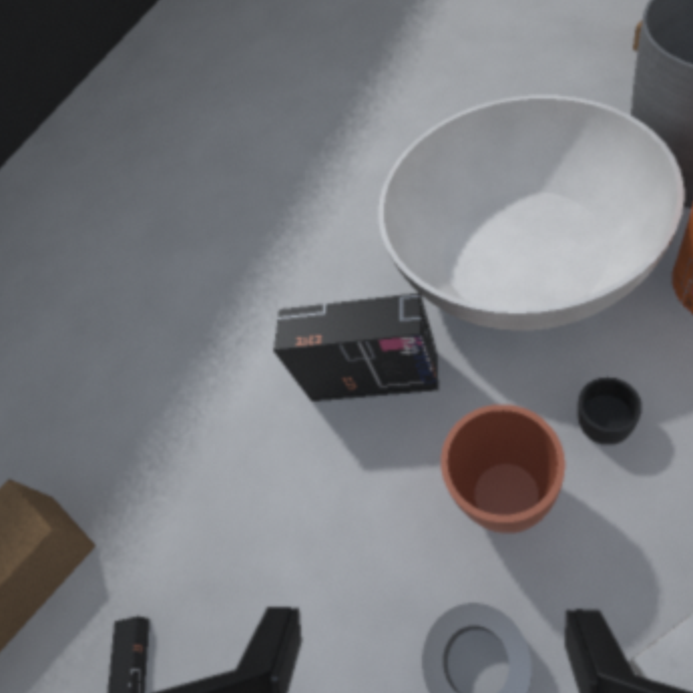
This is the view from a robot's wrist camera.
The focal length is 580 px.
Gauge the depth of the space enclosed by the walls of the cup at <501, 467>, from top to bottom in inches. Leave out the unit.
2.2
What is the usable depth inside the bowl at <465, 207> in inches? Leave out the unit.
2.3
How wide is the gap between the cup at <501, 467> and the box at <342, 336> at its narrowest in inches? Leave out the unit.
2.0
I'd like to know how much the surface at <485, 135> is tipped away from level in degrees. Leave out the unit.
69
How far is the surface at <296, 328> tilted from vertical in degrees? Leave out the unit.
90
